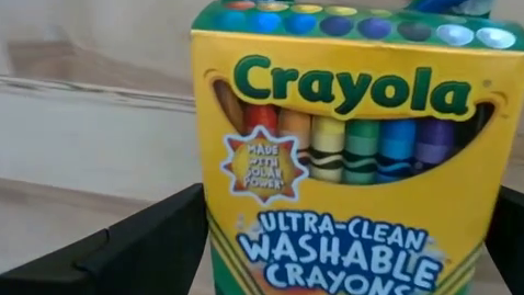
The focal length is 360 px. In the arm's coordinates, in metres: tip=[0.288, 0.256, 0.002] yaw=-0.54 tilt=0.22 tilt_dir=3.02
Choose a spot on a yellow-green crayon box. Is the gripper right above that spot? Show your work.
Yellow-green crayon box: pixel (362, 157)
Spot straight below the gripper: (347, 198)
Gap right in the picture ~ 0.004 m
Gap up in the picture ~ 0.024 m
Picture right, in the arm's axes = (cos(yaw), sin(yaw)) = (cos(-0.54), sin(-0.54)) = (0.858, -0.514)
Picture up, in the arm's axes = (-sin(yaw), cos(yaw)) = (0.514, 0.858)
Move = gap right * picture right + gap up * picture up = 0.004 * (0.858, -0.514) + 0.024 * (0.514, 0.858) = (0.016, 0.019) m
Target = tip + move = (0.288, 0.256) + (0.016, 0.019) = (0.304, 0.275) m
Length of the move = sqrt(0.016**2 + 0.019**2) = 0.025 m
Lined up (within 0.02 m)? 0.025 >= 0.02, so no
